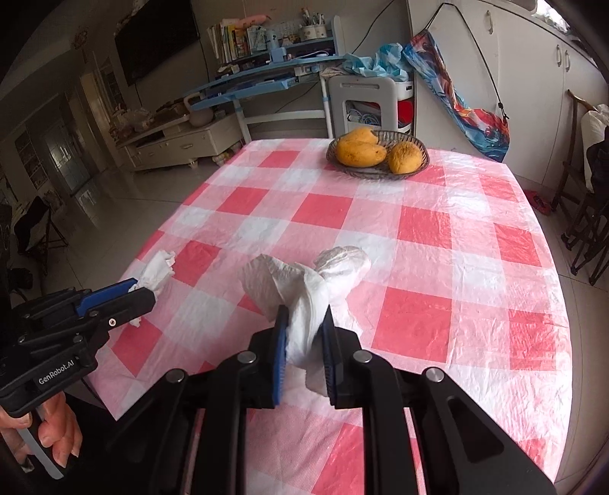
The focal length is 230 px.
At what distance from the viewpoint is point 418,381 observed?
6.6 centimetres

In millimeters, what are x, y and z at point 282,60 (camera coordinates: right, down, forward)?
(-98, -861, 762)

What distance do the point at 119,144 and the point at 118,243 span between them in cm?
147.6

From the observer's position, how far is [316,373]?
0.101m

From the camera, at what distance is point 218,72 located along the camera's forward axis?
38.86 inches

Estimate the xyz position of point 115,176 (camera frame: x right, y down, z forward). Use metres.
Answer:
(-2.595, -1.082, 2.288)

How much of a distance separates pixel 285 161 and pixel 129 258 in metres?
1.121

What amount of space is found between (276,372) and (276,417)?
8.4 centimetres

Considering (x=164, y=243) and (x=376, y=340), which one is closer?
(x=376, y=340)

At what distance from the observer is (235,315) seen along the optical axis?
0.594 feet

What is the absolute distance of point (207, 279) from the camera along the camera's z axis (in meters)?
0.212

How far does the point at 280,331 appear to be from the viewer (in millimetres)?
92

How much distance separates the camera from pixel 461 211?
0.214m

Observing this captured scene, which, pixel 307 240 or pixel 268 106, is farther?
pixel 268 106

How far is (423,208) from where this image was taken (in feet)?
0.746

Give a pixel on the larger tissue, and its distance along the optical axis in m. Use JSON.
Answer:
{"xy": [305, 282], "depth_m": 0.110}

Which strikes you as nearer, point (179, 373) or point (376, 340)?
point (179, 373)

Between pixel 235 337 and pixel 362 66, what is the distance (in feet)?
3.609
